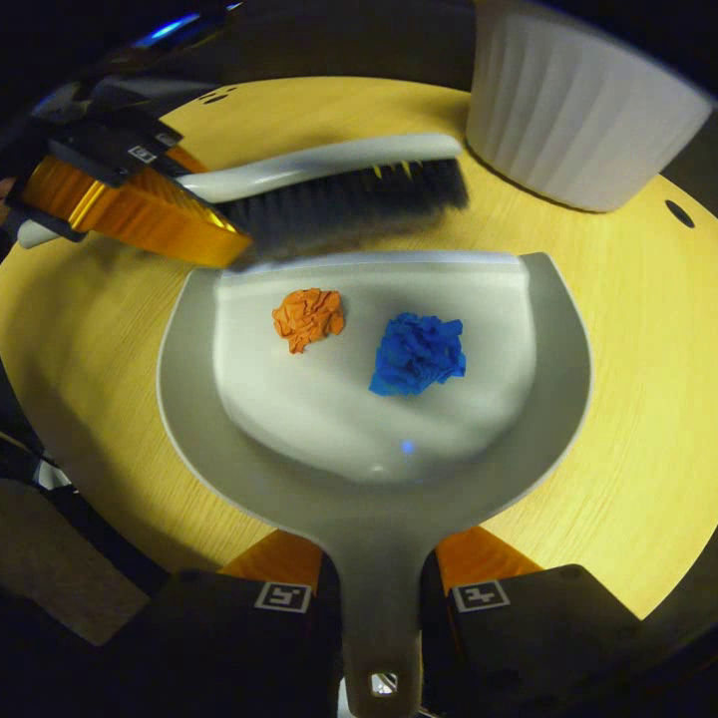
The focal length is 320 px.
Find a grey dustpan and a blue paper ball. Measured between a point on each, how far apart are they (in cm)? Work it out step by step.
Grey dustpan: pixel (375, 439), depth ≈ 16.3 cm
Blue paper ball: pixel (418, 352), depth ≈ 16.3 cm
Gap across the image ≈ 5.6 cm
Depth gap = 16.3 − 16.3 = 0.0 cm
Total distance = √(gap across the image² + depth gap²) = √(5.6² + 0.0²) = 5.6 cm
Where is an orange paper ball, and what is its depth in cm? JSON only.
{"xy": [308, 316], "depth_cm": 17.5}
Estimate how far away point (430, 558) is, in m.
0.093
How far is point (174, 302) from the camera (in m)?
0.223
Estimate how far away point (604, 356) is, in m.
0.194
